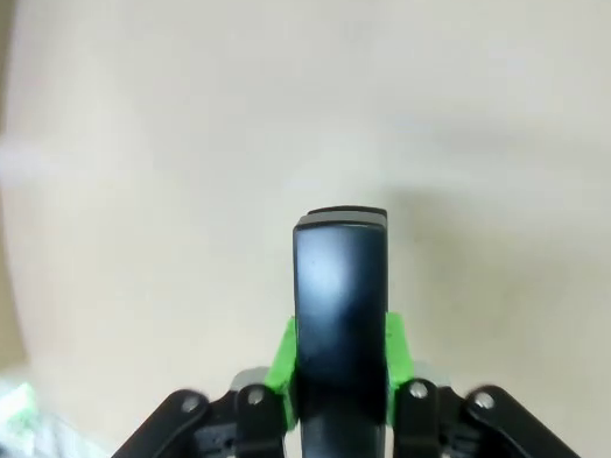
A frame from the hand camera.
I want to know how far the small black stapler located at (341, 296) is from the camera. Measure in centimeters.
About 12.2 cm from the camera.

Depth estimate for point (275, 300), please. Measure in centimeters.
Somewhere near 29.1 cm.

How far away does point (420, 268) sit from the point where this was shot? Measure in centimeters.
Estimated at 25.4 cm.

Where along the depth axis is point (216, 16), counting from the camera? Measure in centimeters.
Around 27.3 cm.

Estimate the distance from the camera to point (181, 281). Measure in centimeters.
The depth is 31.6 cm.

Which one is farther, camera-wise: point (36, 42) or point (455, 108)?
Point (36, 42) is more distant.

Based on this photo, what's the distance between the small black stapler located at (341, 296) and point (36, 42)? Measure in centimeters.
Approximately 41.8 cm.

